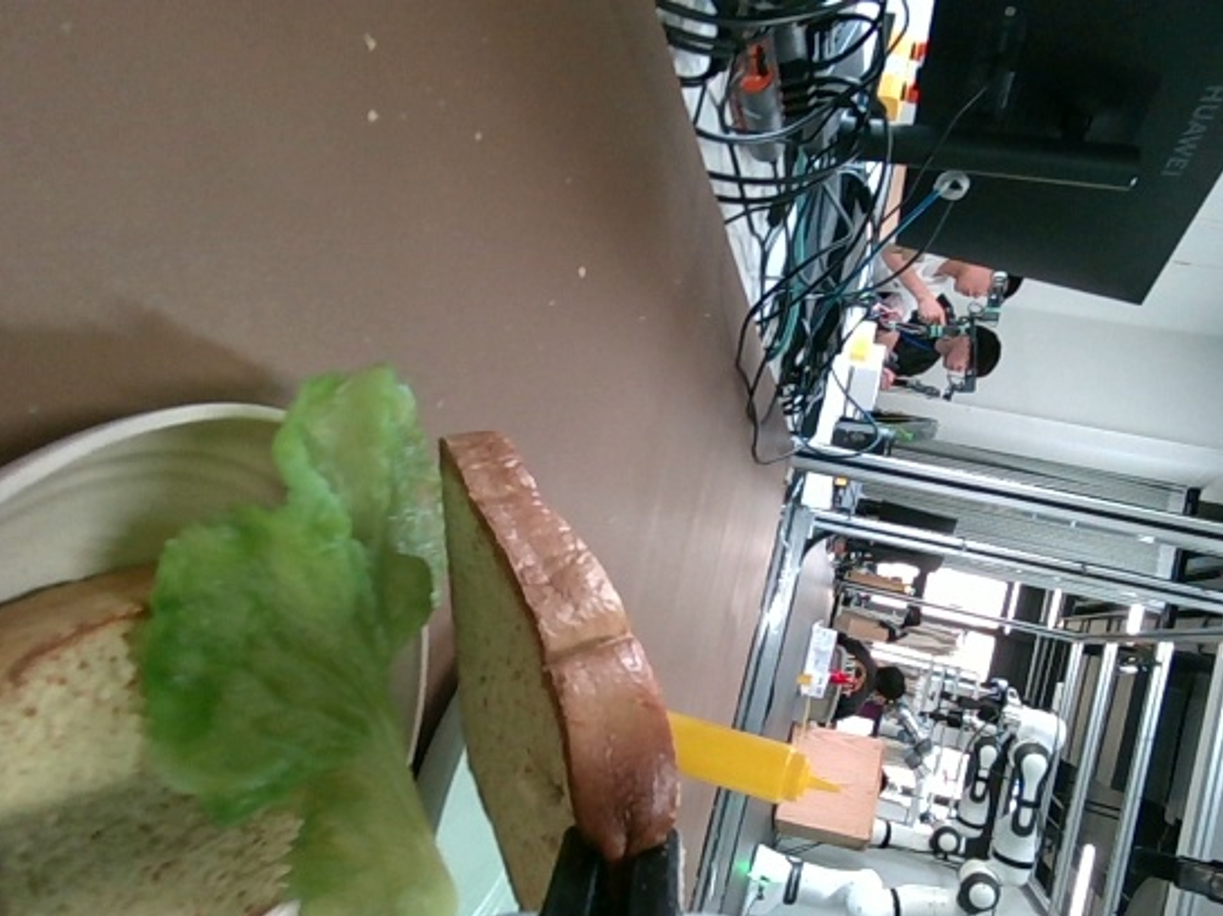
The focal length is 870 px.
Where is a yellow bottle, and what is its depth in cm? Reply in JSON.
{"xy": [752, 764], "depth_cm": 73.5}
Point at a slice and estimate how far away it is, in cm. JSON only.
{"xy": [564, 708], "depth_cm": 15.0}
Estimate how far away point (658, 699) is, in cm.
15.6
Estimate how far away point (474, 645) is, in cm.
20.1
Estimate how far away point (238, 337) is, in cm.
22.1
